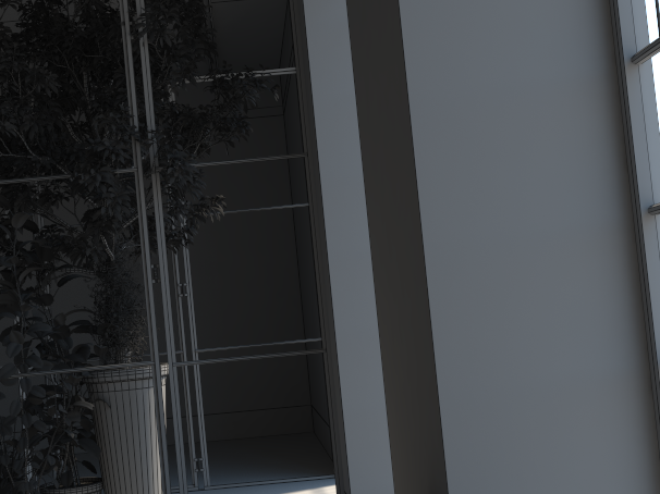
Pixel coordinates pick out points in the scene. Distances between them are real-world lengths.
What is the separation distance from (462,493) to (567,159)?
0.89m

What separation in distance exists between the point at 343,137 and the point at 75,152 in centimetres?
227

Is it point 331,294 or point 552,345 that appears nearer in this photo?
point 552,345

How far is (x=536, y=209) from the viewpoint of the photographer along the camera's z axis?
8.23ft

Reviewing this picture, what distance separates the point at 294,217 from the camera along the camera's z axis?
443 inches

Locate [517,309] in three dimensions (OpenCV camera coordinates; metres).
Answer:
(0.47, 0.16, 2.48)

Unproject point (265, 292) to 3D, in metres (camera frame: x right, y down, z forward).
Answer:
(-0.77, 0.53, 11.35)

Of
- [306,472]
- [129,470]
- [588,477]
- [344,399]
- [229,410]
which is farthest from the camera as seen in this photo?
[229,410]

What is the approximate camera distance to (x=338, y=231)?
520 centimetres

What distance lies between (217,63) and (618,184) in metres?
8.40

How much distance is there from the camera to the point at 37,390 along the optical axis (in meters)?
5.56

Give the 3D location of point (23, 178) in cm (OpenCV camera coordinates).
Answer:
(-176, -39, 545)

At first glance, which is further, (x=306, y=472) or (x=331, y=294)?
(x=306, y=472)

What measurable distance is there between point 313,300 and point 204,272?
2.29 meters

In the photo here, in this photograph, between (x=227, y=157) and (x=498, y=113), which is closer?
(x=498, y=113)

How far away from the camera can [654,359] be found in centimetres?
247

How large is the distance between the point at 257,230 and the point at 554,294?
903 cm

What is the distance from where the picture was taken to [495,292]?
2.48 m

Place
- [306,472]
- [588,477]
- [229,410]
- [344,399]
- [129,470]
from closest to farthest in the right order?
[588,477]
[344,399]
[129,470]
[306,472]
[229,410]

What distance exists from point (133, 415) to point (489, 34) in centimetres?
426

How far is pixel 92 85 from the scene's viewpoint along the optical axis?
6411mm

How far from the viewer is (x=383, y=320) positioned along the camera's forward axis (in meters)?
3.29

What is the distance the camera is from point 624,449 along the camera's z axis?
248cm
